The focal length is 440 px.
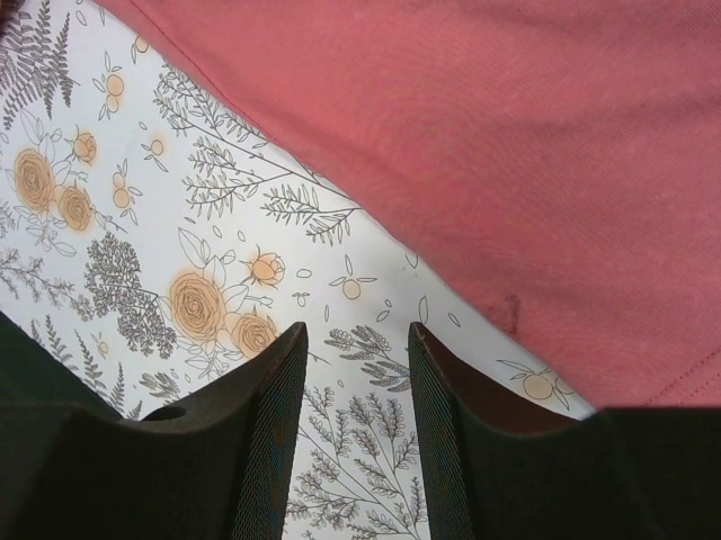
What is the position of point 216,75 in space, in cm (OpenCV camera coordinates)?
(-6.8, -9.4, 20.8)

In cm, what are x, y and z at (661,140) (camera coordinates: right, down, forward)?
(10.0, -4.5, 14.5)

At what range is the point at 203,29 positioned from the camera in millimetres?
207

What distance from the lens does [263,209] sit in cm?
21.5

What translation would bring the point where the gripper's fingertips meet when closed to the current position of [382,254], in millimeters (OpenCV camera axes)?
(11, -28, 46)

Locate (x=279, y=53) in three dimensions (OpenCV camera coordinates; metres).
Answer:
(-0.036, -0.098, 0.194)

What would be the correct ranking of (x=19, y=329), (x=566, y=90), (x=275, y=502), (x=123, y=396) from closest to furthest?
1. (x=275, y=502)
2. (x=566, y=90)
3. (x=123, y=396)
4. (x=19, y=329)

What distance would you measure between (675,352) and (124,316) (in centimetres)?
28.3

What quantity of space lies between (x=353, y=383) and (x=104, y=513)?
0.179 metres

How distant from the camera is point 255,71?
0.652 ft

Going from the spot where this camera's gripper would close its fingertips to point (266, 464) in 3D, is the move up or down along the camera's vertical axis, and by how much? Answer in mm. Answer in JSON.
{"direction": "down", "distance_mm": 18}

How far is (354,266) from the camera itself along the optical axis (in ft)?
0.661

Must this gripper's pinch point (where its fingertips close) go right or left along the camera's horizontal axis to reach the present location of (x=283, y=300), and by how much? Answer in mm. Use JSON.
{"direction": "left", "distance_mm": 37}

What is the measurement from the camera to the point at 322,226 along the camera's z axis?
0.204 metres

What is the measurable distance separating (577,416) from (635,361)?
1.26 inches

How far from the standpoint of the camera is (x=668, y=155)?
14.5cm

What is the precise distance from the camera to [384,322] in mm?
201

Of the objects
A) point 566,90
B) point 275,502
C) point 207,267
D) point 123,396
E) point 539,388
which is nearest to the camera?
point 275,502

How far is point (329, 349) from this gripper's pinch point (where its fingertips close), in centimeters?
7.0

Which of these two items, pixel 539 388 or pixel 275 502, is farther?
pixel 539 388

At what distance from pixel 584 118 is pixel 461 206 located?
0.052 metres

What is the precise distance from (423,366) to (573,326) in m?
0.086

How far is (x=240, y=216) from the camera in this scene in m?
0.222

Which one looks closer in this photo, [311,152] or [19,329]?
[311,152]

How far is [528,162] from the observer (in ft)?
0.534

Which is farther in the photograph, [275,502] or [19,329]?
[19,329]
